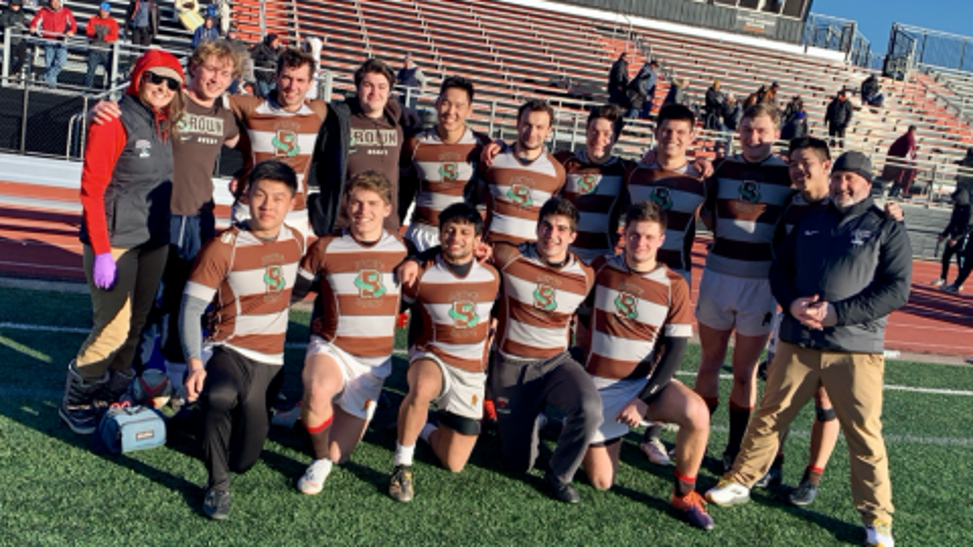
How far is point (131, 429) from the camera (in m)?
4.242
